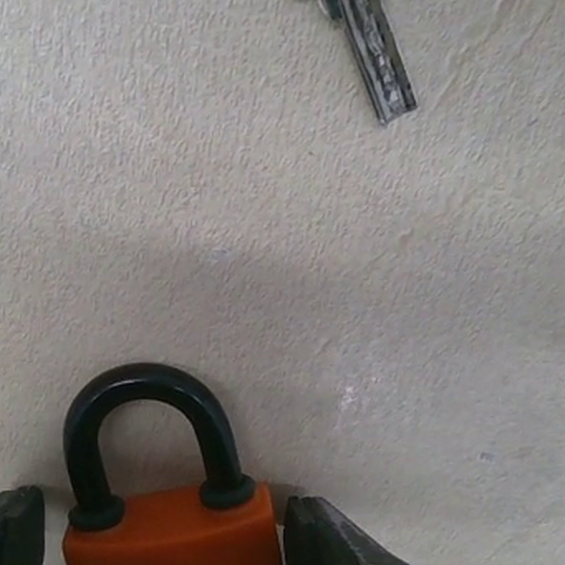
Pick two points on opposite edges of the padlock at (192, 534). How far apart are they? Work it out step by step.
Real size ≈ 4.0 cm
Endpoints: (66, 556), (273, 520)
Size in the image = √((273 − 66)² + (556 − 520)²) = 210 px
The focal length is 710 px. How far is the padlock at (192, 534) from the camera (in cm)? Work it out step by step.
Depth = focal length × real size ÷ size in the image = 710 × 4.0 ÷ 210 = 13.5 cm
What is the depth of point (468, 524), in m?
0.157
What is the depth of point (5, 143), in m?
0.119
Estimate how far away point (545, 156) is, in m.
0.123
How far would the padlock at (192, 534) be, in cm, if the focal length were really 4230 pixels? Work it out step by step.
Depth = focal length × real size ÷ size in the image = 4230 × 4.0 ÷ 210 = 80.6 cm
